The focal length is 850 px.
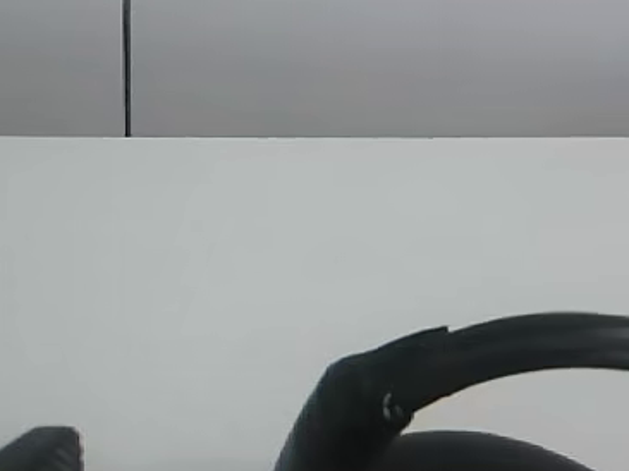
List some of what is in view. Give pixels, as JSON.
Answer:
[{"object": "handle", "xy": [585, 342]}]

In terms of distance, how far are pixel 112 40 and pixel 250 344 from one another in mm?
249

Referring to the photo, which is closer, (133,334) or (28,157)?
(133,334)

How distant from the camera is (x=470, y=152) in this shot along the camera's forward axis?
489 millimetres

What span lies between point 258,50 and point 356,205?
0.150 m

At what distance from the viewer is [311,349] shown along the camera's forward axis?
1.140 ft

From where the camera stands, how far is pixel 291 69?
1.787 feet

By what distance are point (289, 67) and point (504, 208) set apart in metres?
0.178

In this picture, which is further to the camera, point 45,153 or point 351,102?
point 351,102

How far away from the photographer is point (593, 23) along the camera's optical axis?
559mm

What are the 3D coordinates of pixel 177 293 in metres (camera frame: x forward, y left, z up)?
(0.370, 0.059, -0.025)

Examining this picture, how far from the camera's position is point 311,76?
0.550m

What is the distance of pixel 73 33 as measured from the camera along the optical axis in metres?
0.509

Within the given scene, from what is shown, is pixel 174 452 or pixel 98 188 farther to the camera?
pixel 98 188

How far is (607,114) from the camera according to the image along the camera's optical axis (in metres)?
0.603

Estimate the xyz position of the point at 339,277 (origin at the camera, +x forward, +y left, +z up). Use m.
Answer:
(0.387, -0.011, -0.019)

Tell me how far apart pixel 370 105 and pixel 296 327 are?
25.0 centimetres

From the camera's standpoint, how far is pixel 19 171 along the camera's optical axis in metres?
0.435
